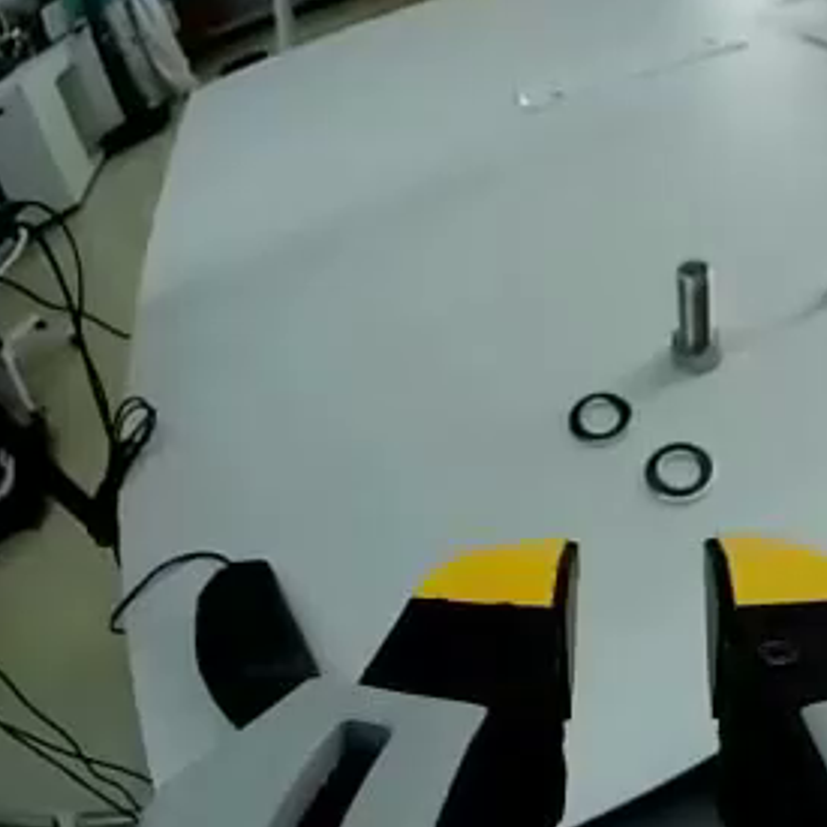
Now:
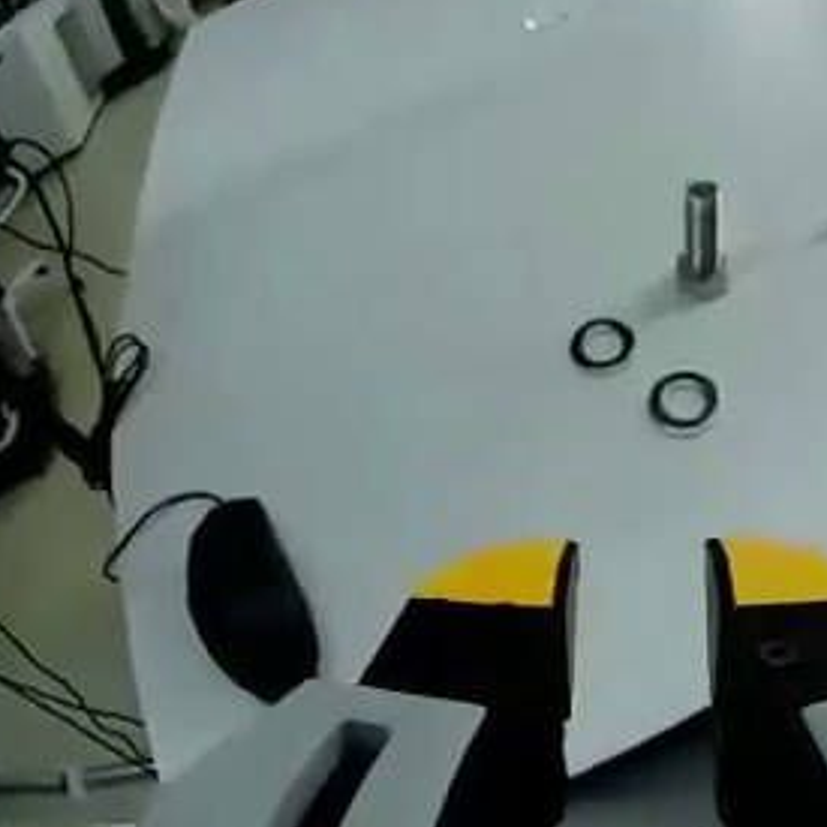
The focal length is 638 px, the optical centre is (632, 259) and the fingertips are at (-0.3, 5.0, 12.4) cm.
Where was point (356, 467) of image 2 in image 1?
[361, 532]
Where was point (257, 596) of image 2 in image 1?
[266, 654]
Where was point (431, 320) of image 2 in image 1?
[432, 392]
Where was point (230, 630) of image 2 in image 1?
[239, 683]
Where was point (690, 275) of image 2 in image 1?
[683, 350]
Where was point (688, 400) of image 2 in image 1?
[684, 469]
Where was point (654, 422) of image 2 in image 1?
[650, 491]
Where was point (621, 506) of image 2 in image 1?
[619, 571]
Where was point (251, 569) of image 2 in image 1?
[260, 628]
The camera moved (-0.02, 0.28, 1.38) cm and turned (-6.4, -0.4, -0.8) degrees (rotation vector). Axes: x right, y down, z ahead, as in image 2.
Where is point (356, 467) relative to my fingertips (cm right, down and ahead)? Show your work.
Same point in image 1: (361, 532)
Lens distortion: too large to triangulate
Estimated depth ≈ 29.8 cm
Right of the camera ≈ -14.4 cm
Down from the camera ≈ 10.8 cm
Offset = (right, down, depth) - fingertips = (-14.4, 10.8, 29.8) - (-0.3, 5.0, 12.4) = (-14.1, 5.8, 17.4) cm
Between the fingers? no
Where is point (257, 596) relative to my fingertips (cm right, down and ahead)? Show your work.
Same point in image 1: (266, 654)
Lens distortion: too large to triangulate
Estimated depth ≈ 22.9 cm
Right of the camera ≈ -17.6 cm
Down from the camera ≈ 15.8 cm
Offset = (right, down, depth) - fingertips = (-17.6, 15.8, 22.9) - (-0.3, 5.0, 12.4) = (-17.3, 10.8, 10.5) cm
Between the fingers? no
